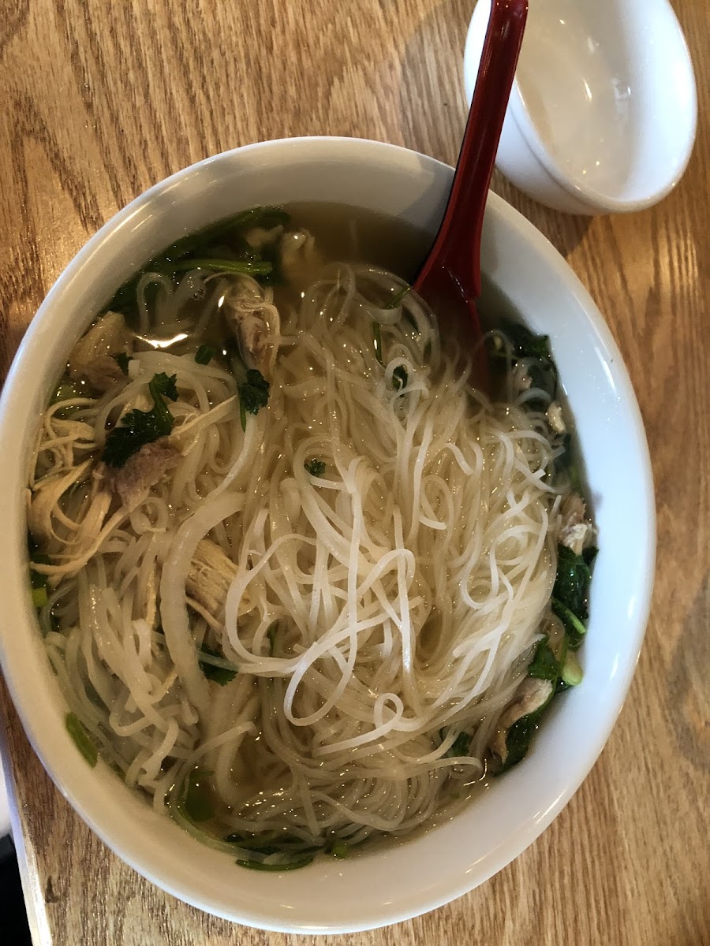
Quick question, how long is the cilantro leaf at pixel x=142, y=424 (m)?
approx. 0.029 meters
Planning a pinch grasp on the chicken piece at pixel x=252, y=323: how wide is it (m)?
approx. 0.014 meters
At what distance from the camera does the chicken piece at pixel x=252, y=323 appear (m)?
approx. 0.267 meters
